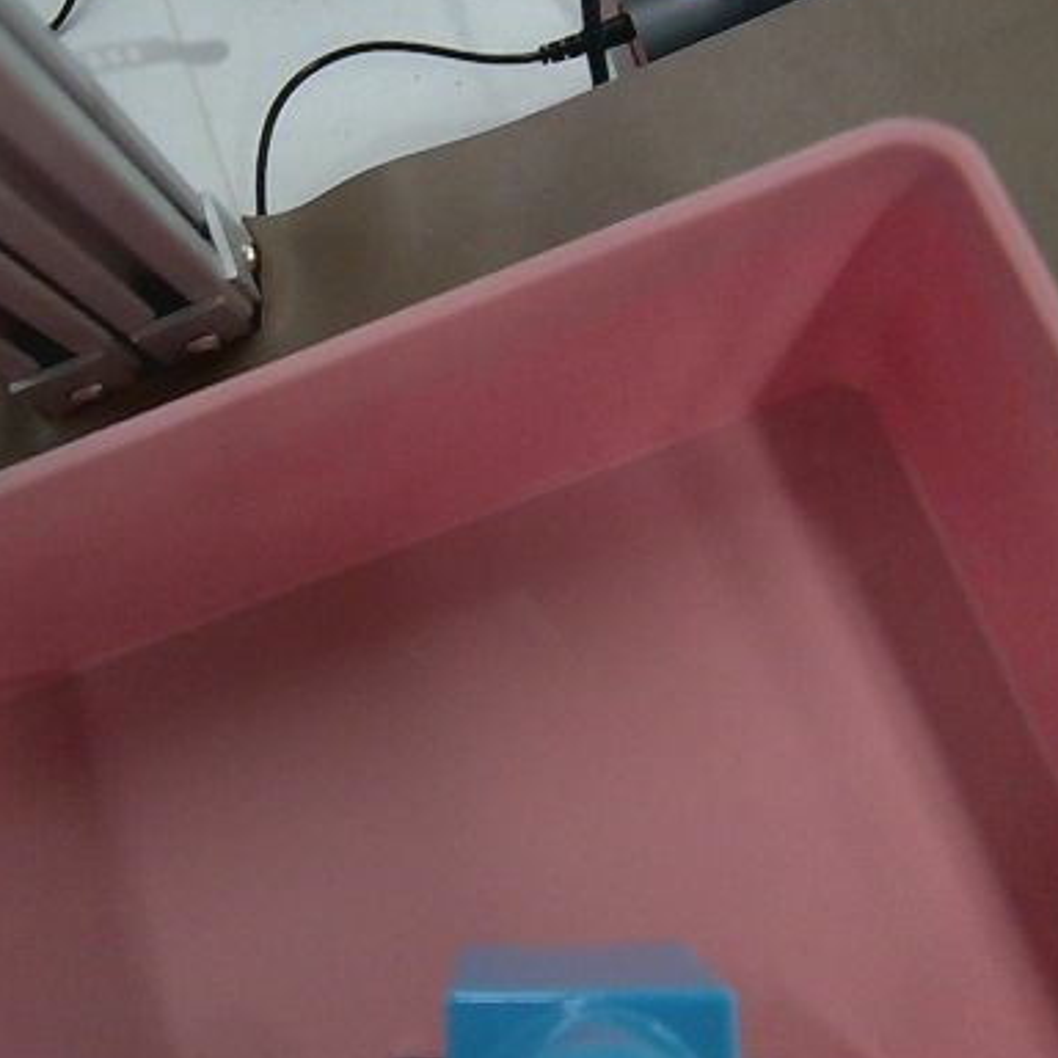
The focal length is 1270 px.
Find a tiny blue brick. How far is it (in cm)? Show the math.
Pixel: (552, 1026)
Endpoints: (447, 1026), (737, 1026)
Span in pixels = 737 − 447 = 290 px
True span ≈ 2.9 cm
Depth = focal length × true span ÷ span in pixels = 1270 × 2.9 ÷ 290 = 12.7 cm
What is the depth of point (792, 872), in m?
0.276
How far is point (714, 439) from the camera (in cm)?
30.5
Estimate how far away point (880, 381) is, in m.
0.294
